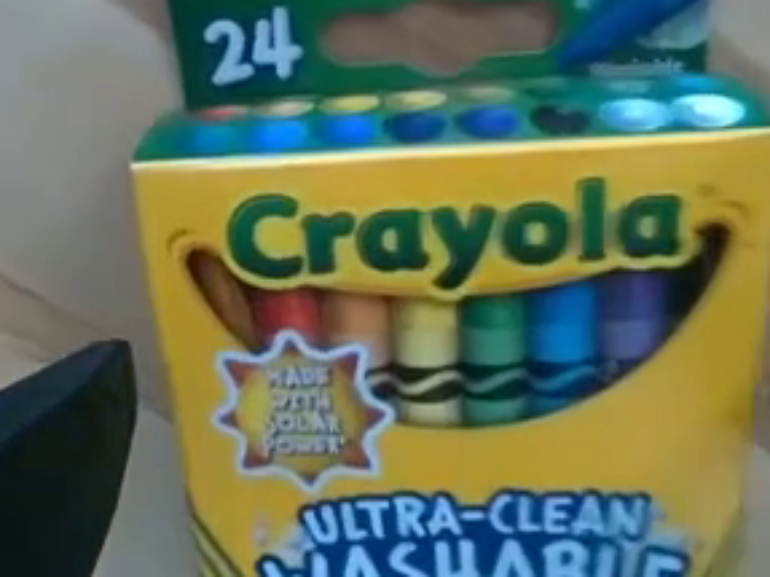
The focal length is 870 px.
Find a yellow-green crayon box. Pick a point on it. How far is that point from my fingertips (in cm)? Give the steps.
Where the fingertips would meet: at (463, 375), depth ≈ 10.9 cm
Yellow-green crayon box: at (460, 250), depth ≈ 9.7 cm
Forward = object depth − fingertip depth = 9.7 − 10.9 = -1.2 cm
Right of the fingertips ≈ -0.1 cm
Down from the fingertips ≈ -1.6 cm
Total distance = √(forward² + right² + down²) = √((-1.2)² + (-0.1)² + (-1.6)²) = 2.0 cm
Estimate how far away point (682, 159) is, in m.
0.094
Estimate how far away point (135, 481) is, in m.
0.148
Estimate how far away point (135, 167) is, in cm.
9.6
